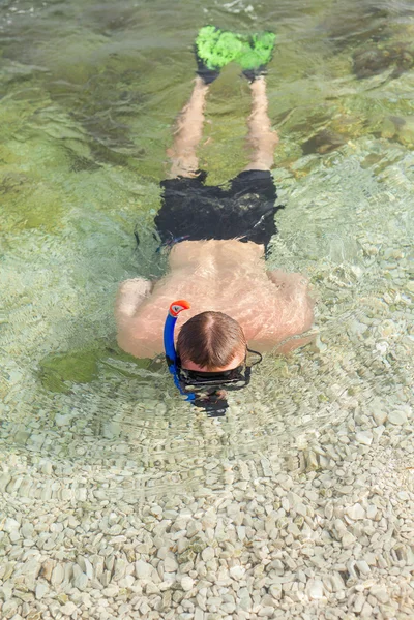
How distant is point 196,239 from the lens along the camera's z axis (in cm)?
482

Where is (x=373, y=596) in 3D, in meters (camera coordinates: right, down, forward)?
(0.79, 1.37, 2.85)

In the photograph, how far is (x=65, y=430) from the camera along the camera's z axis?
3.82 metres

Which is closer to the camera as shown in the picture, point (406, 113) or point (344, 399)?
point (344, 399)

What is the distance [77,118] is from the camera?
6.82m

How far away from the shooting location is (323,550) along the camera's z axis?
307 cm

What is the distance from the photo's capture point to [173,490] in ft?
11.3

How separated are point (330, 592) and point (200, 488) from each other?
91 cm

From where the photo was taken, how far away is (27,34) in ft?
27.2

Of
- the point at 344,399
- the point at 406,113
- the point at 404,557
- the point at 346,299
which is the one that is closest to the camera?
the point at 404,557

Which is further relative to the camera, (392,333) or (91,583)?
(392,333)

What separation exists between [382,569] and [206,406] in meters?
1.40

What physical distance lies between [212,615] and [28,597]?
3.05 ft

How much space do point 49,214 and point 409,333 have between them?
11.2 ft

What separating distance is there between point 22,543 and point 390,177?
439cm

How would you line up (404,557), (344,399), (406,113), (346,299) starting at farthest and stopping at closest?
1. (406,113)
2. (346,299)
3. (344,399)
4. (404,557)

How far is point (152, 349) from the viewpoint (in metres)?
4.09

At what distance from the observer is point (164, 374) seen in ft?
13.3

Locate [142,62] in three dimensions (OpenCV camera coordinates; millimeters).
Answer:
(-831, -3184, 7680)

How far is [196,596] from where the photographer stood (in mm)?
2939

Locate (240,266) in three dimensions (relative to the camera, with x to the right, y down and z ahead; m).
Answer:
(0.25, -0.33, 4.52)

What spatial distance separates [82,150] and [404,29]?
4.55m

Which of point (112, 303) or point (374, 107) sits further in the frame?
point (374, 107)
